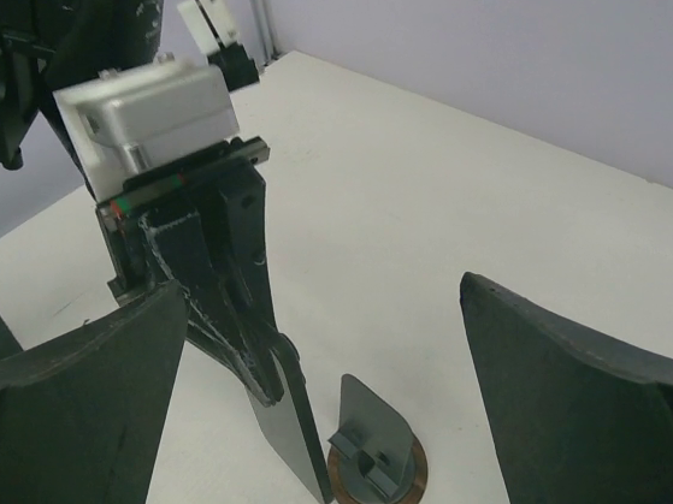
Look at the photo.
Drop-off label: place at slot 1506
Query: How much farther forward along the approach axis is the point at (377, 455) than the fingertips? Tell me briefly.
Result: Looks like 20 mm.
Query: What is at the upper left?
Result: A black and white robot arm
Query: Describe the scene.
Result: A black and white robot arm with a flat grey jaw reaches down over a pale, plain surface. Near its tip is a small grey object with an upright plate on a round, brown-rimmed base. Two dark gripper fingers show at the left and right edges, and a plain pale wall is behind.
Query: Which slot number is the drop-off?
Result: The drop-off is slot 1506.
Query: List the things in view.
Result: Robot arm, small grey plated object, two dark gripper fingers, pale surface, wall
